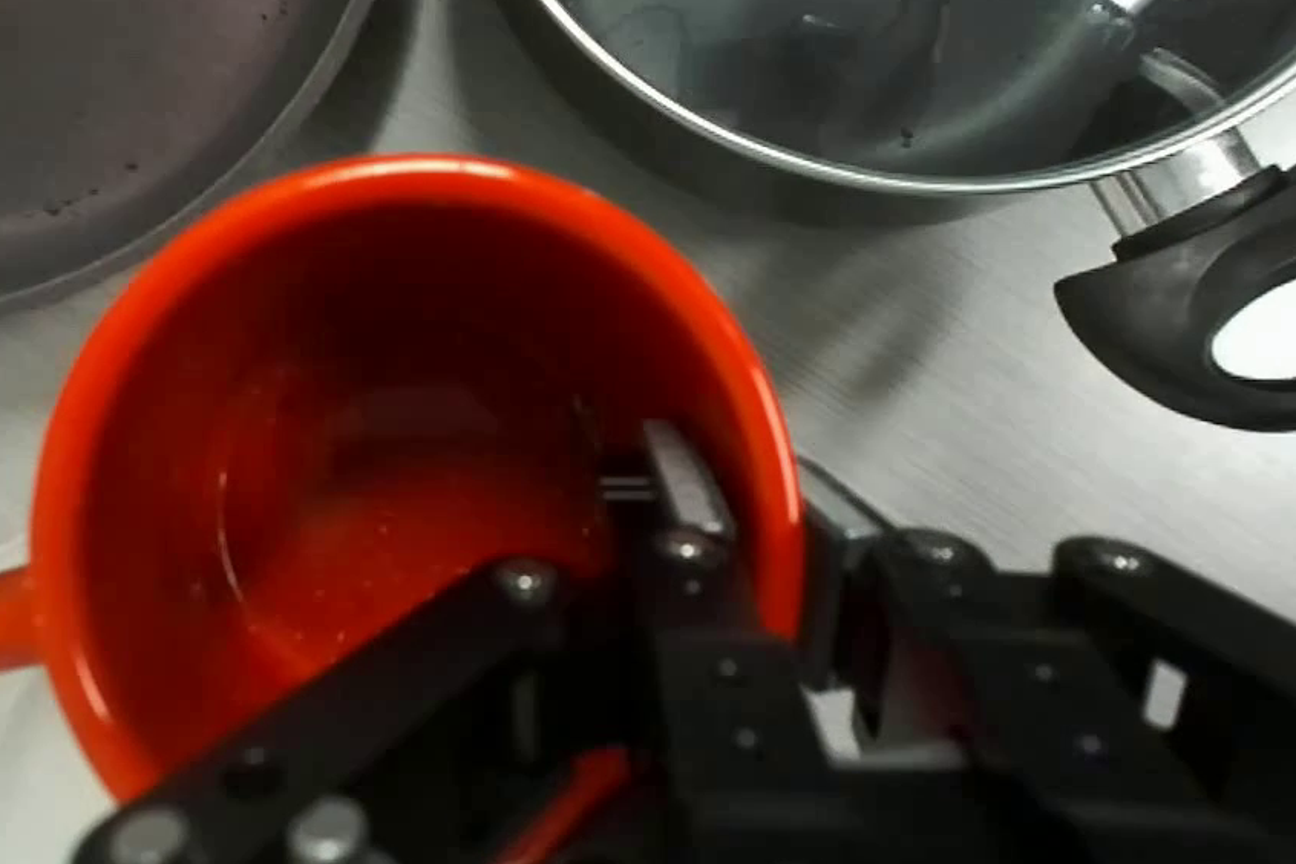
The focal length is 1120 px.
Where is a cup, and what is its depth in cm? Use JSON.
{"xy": [411, 333], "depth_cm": 20.3}
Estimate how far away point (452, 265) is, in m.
0.175
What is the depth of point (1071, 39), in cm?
36.4
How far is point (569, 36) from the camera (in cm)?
26.7
